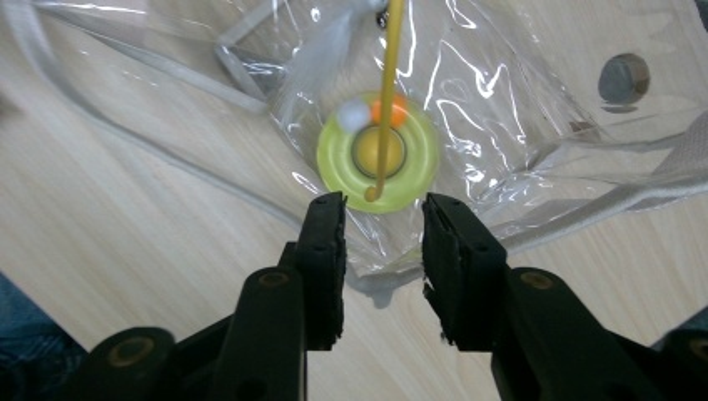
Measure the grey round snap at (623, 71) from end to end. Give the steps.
Physical size: about 4.3 cm
Opposite edges: (623, 54), (623, 104)
Apparent size = 104 - 54 = 50 px
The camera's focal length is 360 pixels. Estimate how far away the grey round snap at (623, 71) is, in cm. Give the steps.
Distance = focal length * physical size / apparent size = 360 * 4.3 / 50 = 31.0 cm
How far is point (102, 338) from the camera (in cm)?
31.1
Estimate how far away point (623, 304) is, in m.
0.360
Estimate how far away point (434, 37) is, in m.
0.296
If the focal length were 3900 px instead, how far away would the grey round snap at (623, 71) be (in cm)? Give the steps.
Distance = focal length * physical size / apparent size = 3900 * 4.3 / 50 = 335.4 cm
